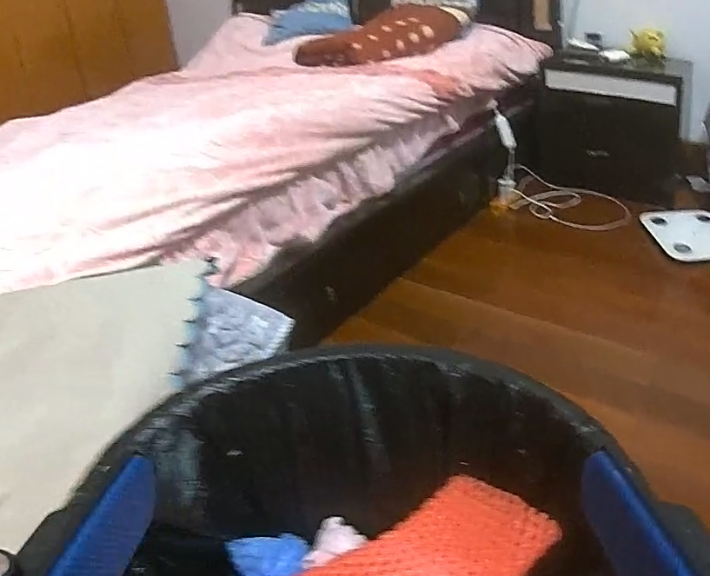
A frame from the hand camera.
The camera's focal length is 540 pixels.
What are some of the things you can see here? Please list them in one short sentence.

There is a bed with pink covers, pillows, a dark nightstand, a white power strip with a cable, a white scale, and a black container with an orange textured item inside.

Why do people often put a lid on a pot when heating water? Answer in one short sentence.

A lid keeps the heat in, so the water boils sooner.

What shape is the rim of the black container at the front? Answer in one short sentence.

Its rim is rounded.

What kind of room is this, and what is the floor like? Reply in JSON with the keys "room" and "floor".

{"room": "bedroom", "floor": "brown wood"}

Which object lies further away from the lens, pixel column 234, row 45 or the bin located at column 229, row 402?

Pixel column 234, row 45.

